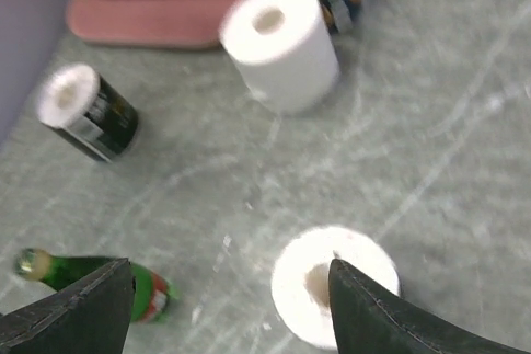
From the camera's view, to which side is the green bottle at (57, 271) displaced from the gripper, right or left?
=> Left.
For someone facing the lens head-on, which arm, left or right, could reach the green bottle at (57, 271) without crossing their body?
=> Right.
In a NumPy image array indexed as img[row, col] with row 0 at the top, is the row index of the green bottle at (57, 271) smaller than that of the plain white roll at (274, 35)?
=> No.
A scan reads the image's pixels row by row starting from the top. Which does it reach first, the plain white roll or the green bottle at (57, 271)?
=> The plain white roll.
